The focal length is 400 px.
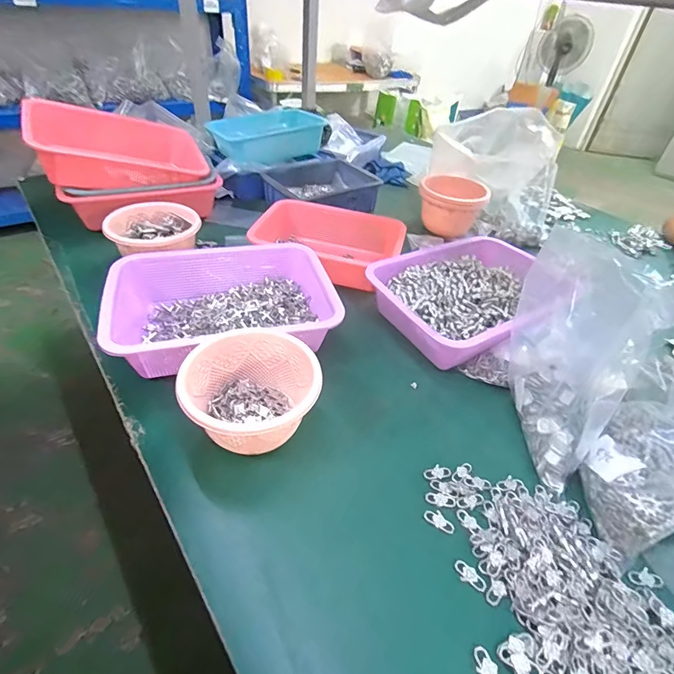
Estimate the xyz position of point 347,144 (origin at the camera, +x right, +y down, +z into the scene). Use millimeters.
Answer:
(31, -597, 1242)

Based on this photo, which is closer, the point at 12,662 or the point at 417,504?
the point at 417,504

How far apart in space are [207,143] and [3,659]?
1276 mm

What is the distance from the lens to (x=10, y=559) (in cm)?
98.7

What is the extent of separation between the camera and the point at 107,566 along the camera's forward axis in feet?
3.220

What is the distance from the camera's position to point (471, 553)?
39.5cm

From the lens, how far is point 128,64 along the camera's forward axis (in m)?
2.009

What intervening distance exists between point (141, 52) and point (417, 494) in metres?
2.476

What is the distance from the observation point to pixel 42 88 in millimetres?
1857

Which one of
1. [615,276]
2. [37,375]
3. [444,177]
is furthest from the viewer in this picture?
[37,375]

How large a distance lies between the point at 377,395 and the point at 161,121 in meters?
0.808

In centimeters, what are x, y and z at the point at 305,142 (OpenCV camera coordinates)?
(-7.9, -48.2, 99.2)

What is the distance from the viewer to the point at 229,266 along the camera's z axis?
0.661 meters

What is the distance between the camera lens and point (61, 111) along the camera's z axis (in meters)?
0.775

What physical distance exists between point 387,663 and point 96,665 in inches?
35.60

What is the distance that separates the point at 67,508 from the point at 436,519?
1100mm

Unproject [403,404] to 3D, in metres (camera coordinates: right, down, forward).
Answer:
(0.088, 0.090, 0.535)

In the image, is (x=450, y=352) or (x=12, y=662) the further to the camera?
(x=12, y=662)

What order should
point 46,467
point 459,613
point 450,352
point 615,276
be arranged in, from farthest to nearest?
point 46,467, point 615,276, point 450,352, point 459,613

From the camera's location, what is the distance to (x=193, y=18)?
208.0 centimetres

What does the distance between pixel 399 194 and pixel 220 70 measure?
1.871 m

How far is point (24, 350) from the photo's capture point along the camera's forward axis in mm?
1465

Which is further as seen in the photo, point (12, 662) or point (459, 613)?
point (12, 662)
